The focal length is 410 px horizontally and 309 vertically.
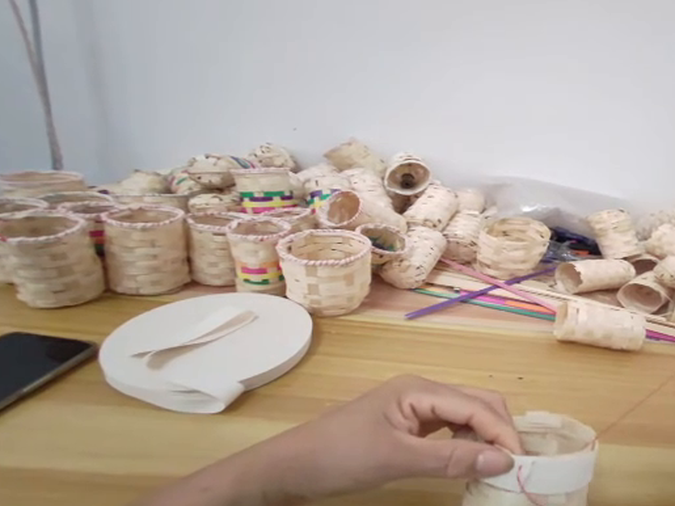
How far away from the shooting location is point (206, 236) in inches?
21.40

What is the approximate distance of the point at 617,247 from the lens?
542mm

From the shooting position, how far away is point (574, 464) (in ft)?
0.59

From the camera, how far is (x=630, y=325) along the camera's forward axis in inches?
15.19

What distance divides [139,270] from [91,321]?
7.3 cm

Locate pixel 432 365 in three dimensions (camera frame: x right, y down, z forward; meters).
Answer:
(0.092, 0.150, 0.416)

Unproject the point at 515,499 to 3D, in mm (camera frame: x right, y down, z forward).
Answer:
(81, 157, 186)

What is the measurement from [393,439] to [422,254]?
0.37 m

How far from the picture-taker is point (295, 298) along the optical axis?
0.49m

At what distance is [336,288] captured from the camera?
473mm

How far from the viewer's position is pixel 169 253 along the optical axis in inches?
21.41

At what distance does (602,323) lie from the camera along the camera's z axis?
39.4 centimetres

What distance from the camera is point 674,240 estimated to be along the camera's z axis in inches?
19.39

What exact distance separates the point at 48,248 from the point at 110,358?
14.8 centimetres

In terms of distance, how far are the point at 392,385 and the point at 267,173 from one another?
1.416 ft

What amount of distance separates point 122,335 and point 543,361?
0.39m

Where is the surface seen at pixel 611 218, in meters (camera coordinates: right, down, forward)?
(0.406, -0.070, 0.540)

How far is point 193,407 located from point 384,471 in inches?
8.95
